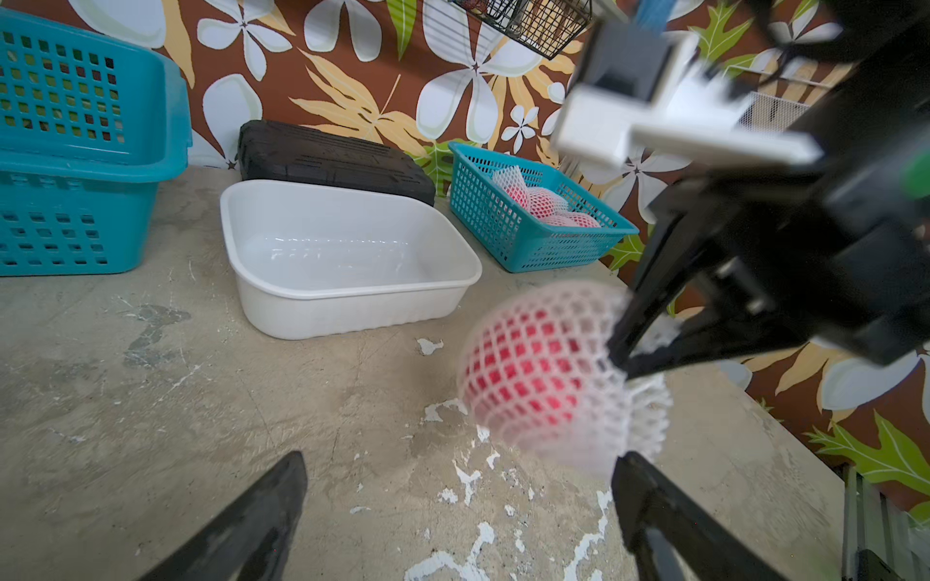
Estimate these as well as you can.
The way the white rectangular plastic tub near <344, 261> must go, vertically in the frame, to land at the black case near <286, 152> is up.
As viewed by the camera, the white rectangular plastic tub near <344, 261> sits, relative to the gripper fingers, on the left.
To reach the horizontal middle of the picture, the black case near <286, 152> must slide right.
